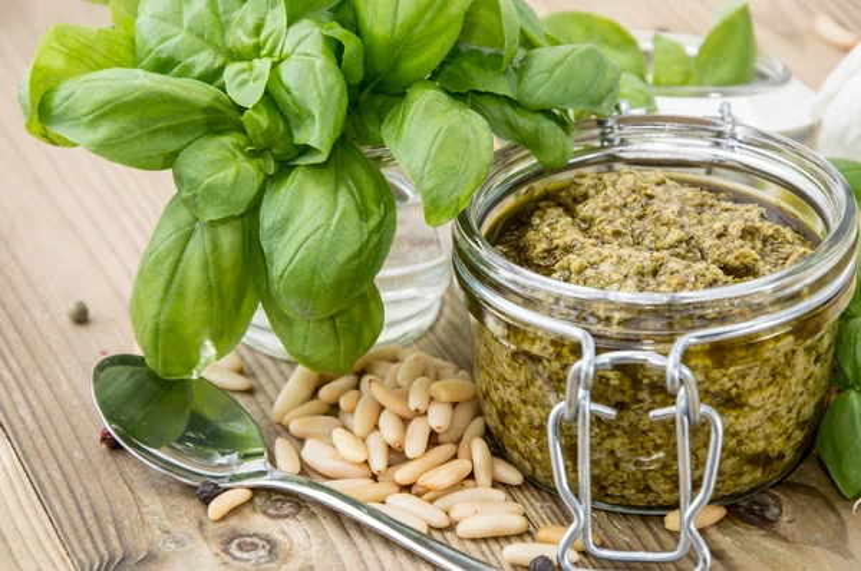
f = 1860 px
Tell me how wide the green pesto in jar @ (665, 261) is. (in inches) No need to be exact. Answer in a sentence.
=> Edge to edge, the green pesto in jar @ (665, 261) spans 3 inches.
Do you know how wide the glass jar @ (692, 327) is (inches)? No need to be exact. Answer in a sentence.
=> Width-wise, the glass jar @ (692, 327) comes in at 4 inches.
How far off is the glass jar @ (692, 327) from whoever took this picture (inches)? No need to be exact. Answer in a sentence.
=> The depth of the glass jar @ (692, 327) is 16 inches.
